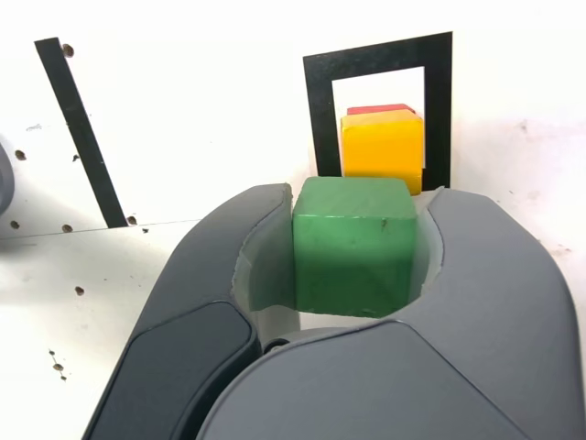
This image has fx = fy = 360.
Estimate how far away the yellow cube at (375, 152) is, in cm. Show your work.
Real size ≈ 3.9 cm
Endpoints: (342, 152), (422, 152)
Size in the image = 422 - 342 = 80 px
Depth = focal length * real size / size in the image = 360 * 3.9 / 80 = 17.6 cm
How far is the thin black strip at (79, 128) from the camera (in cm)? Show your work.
Real size ≈ 14.8 cm
Endpoints: (46, 39), (116, 226)
Size in the image = sqrt((116 - 46)^2 + (226 - 39)^2) = 200 px
Depth = focal length * real size / size in the image = 360 * 14.8 / 200 = 26.6 cm
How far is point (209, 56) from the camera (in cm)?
24.8
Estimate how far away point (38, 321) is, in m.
0.366
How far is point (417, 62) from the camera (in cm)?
23.6
